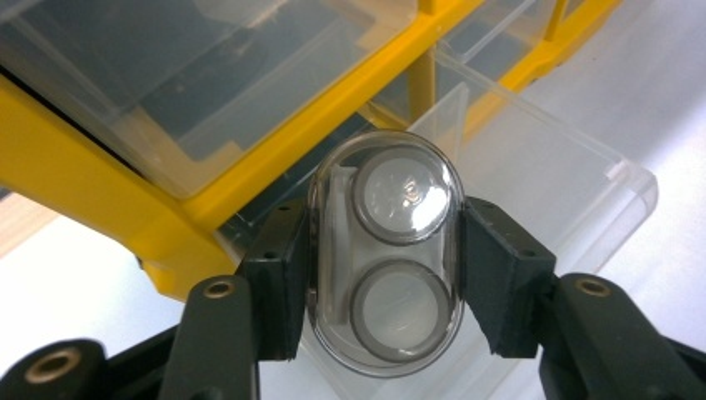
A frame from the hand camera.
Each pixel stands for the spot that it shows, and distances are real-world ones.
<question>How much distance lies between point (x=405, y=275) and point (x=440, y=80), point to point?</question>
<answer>approx. 11.9 centimetres</answer>
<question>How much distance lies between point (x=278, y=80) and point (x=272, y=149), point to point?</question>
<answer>approx. 2.3 centimetres</answer>
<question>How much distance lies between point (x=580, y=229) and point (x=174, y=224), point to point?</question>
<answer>approx. 21.2 centimetres</answer>
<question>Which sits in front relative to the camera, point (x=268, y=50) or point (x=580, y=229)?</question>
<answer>point (x=268, y=50)</answer>
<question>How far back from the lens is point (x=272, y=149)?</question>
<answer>approx. 12.6 centimetres</answer>
